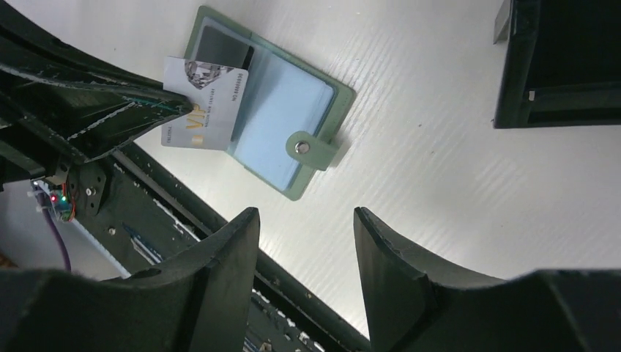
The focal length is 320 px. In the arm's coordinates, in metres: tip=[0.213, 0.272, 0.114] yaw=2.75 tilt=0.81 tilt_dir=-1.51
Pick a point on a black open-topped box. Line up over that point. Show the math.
Black open-topped box: at (562, 78)
Spot straight below the gripper: (364, 176)
Gap right in the picture ≈ 0.107 m
Gap up in the picture ≈ 0.063 m
Picture right, in the arm's axes = (cos(yaw), sin(yaw)) = (cos(2.75), sin(2.75)) = (-0.924, 0.382)
Picture up, in the arm's axes = (-sin(yaw), cos(yaw)) = (-0.382, -0.924)
Move = gap right × picture right + gap up × picture up = 0.107 × (-0.924, 0.382) + 0.063 × (-0.382, -0.924) = (-0.123, -0.017) m
Goal = tip + move = (0.213, 0.272) + (-0.123, -0.017) = (0.090, 0.255) m
Length of the move = √((-0.123)² + (-0.017)²) = 0.124 m
Lined up already (within 0.02 m)? 0.124 ≥ 0.02, so no
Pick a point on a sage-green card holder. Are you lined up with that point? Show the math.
Sage-green card holder: at (296, 102)
Spot straight below the gripper: (364, 176)
Gap right in the picture ≈ -0.052 m
Gap up in the picture ≈ 0.056 m
Picture right, in the arm's axes = (cos(yaw), sin(yaw)) = (cos(2.75), sin(2.75)) = (-0.924, 0.382)
Picture up, in the arm's axes = (-sin(yaw), cos(yaw)) = (-0.382, -0.924)
Move = gap right × picture right + gap up × picture up = -0.052 × (-0.924, 0.382) + 0.056 × (-0.382, -0.924) = (0.027, -0.072) m
Goal = tip + move = (0.213, 0.272) + (0.027, -0.072) = (0.240, 0.200) m
Length of the move = √(0.027² + (-0.072)²) = 0.077 m
Lined up (within 0.02 m)? 0.077 ≥ 0.02, so no
